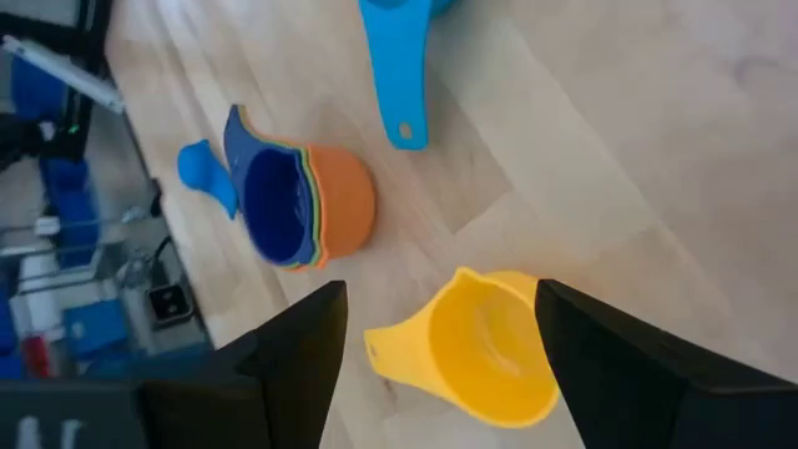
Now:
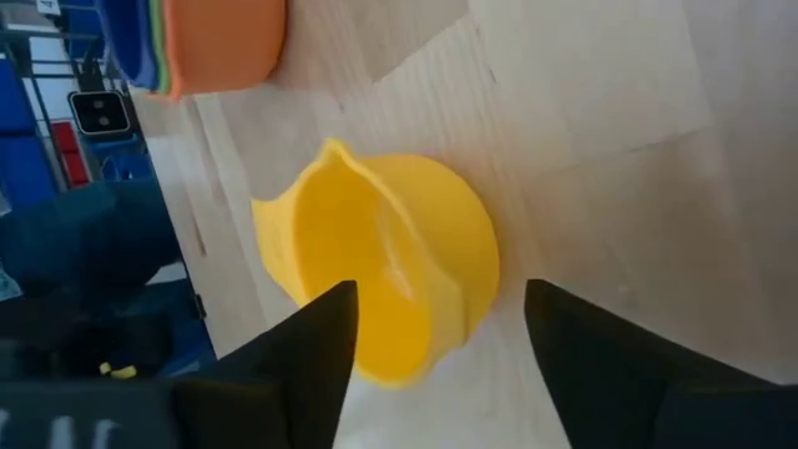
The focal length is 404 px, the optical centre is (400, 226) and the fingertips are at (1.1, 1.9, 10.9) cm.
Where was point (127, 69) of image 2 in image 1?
[274, 253]
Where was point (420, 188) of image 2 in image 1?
[525, 289]
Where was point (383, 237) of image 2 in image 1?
[486, 336]
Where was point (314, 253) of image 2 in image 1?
[446, 354]
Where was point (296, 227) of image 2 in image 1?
[430, 336]
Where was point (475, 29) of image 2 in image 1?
[519, 196]
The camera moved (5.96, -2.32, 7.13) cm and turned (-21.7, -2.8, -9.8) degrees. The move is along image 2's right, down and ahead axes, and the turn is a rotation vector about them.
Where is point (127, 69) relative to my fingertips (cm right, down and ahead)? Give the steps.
Same point in image 1: (274, 253)
Lens distortion: small
With the camera's turn undone = (274, 253) rotated by (21.7, 2.8, 9.8) degrees = (300, 75)
Shift in x = 300 − 127 = 173 px
Pixels from centre = 300 − 400 = -100 px
Depth = (focal length × move right − pixels from centre × move ahead) ÷ shift = (404 × 5.96 − (-100) × 7.13) ÷ 173 = (2407.84 − (-713)) ÷ 173 = 3120.84 ÷ 173 = 18.0 cm
Right of the camera ≈ -12.3 cm
Down from the camera ≈ -7.1 cm
From the fingertips = (right, down, depth) − fingertips = (-12.3, -7.1, 18.0) − (1.1, 1.9, 10.9) = (-13.4, -9.0, 7.1) cm
If I closed now, would that point be between the fingertips? no
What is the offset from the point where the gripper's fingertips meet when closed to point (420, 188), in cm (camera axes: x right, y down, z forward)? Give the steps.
Same point in image 1: (525, 289)
Lens distortion: small
With the camera's turn undone = (525, 289) rotated by (21.7, 2.8, 9.8) degrees = (548, 157)
Shift in x = 548 − 420 = 128 px
Pixels from centre = 548 − 400 = 148 px
Depth = (focal length × move right − pixels from centre × move ahead) ÷ shift = (404 × 5.96 − 148 × 7.13) ÷ 128 = (2407.84 − 1055.24) ÷ 128 = 1352.6 ÷ 128 = 10.6 cm
Right of the camera = (x − centre x) × depth ÷ focal length = (420 − 400) × 10.6 ÷ 404 = 0.5 cm
Down from the camera = (y − centre y) × depth ÷ focal length = (188 − 226) × 10.6 ÷ 404 = -1.0 cm
From the fingertips = (right, down, depth) − fingertips = (0.5, -1.0, 10.6) − (1.1, 1.9, 10.9) = (-0.6, -2.9, -0.3) cm
If I closed now, would that point be between the fingertips? no
